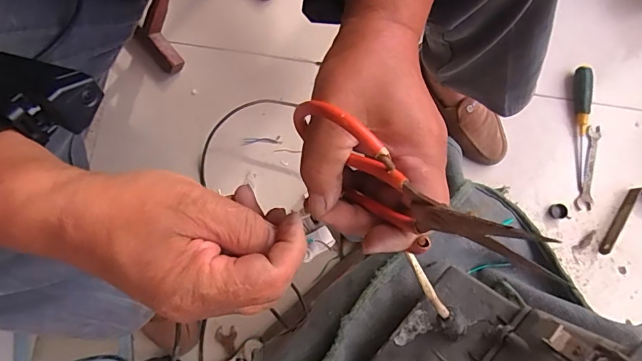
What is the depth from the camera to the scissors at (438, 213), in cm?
22.1
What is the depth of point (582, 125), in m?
0.807
